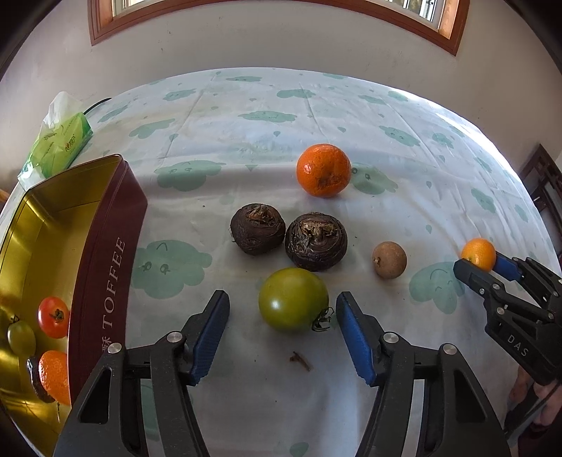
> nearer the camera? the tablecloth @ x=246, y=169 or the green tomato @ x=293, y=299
The green tomato
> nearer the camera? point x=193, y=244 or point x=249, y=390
Point x=249, y=390
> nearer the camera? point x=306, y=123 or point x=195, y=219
Point x=195, y=219
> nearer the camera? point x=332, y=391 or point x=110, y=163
Point x=332, y=391
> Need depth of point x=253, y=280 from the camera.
Approx. 13.3 cm
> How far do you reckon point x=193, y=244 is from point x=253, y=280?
Approx. 5.0 cm
